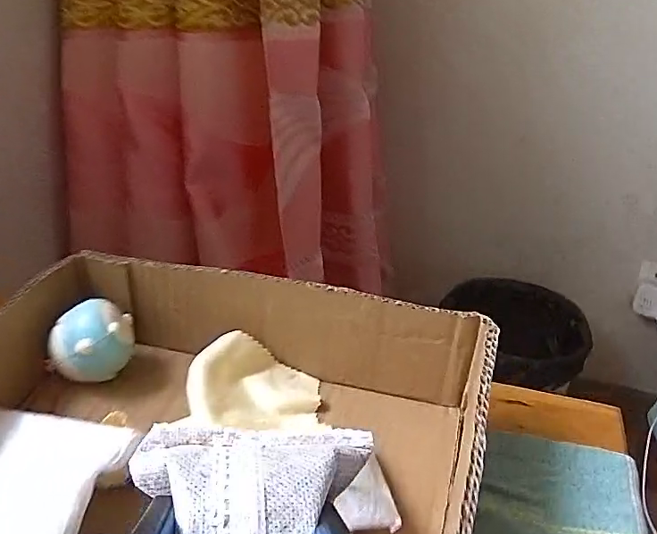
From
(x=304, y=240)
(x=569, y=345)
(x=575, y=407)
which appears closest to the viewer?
(x=575, y=407)

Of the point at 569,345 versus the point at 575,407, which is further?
the point at 569,345

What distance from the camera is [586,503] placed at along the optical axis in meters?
0.33

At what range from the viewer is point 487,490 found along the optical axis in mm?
336

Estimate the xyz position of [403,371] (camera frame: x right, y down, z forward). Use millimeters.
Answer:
(43, 58, 375)

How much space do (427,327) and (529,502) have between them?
0.11m

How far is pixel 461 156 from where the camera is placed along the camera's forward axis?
1.08 meters

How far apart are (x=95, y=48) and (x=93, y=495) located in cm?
55.4

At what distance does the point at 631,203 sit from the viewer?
3.477ft

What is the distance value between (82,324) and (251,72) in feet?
1.40

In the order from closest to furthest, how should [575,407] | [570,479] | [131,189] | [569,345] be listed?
1. [570,479]
2. [575,407]
3. [131,189]
4. [569,345]

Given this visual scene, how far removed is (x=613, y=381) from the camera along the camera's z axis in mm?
1206

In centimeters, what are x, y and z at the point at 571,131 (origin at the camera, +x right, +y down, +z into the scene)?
(40.1, -22.9, 103.0)

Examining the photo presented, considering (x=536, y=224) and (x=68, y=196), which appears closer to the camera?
(x=68, y=196)

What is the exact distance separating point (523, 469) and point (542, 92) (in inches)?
31.75

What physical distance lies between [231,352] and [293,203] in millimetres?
423

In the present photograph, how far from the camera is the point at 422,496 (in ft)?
1.03

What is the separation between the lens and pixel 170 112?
2.326 feet

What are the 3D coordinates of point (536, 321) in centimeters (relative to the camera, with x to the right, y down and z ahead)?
(36.7, 8.8, 113.0)

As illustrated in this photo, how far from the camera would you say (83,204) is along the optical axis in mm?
756

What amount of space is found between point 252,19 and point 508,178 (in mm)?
571

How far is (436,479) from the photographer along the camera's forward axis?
32.6cm

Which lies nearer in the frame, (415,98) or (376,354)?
(376,354)
